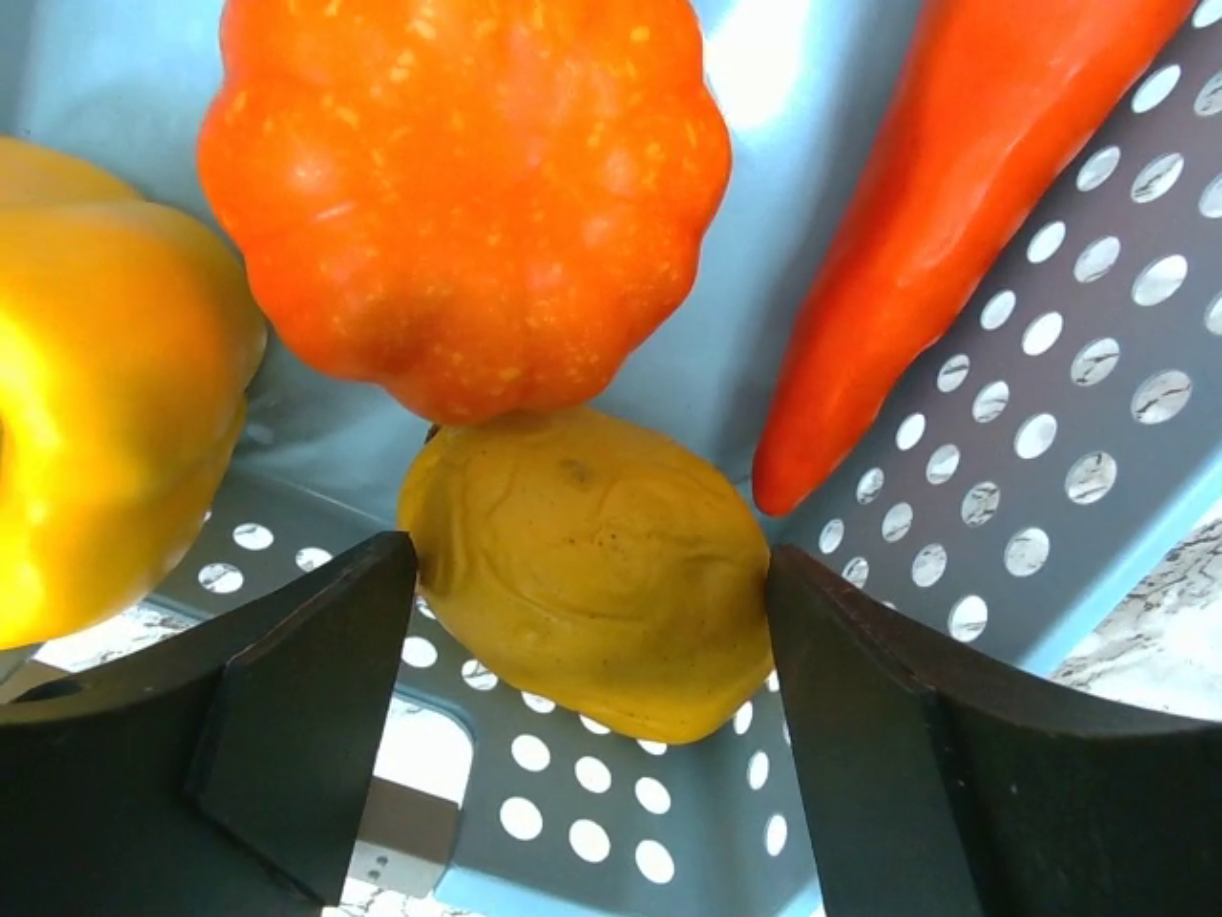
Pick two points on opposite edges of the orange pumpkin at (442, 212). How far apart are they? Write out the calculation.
Actual span ~ 7.3 cm
Endpoints: (214, 212), (715, 212)
Span in the image = 715 - 214 = 501 px
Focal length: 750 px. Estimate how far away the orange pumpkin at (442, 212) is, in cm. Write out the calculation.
Distance from the camera = focal length * actual span / span in the image = 750 * 7.3 / 501 = 10.9 cm
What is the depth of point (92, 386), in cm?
10.4
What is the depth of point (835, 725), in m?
0.104
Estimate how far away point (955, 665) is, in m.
0.085
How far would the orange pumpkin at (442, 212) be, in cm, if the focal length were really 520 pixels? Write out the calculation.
Distance from the camera = focal length * actual span / span in the image = 520 * 7.3 / 501 = 7.6 cm
